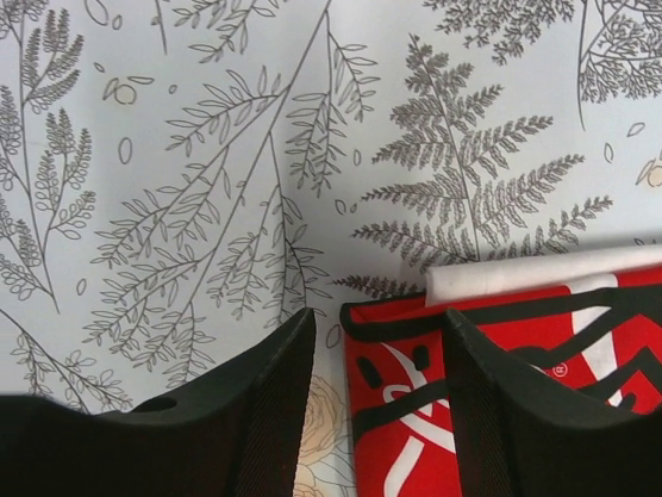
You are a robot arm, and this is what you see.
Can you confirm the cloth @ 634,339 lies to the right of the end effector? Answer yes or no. Yes.
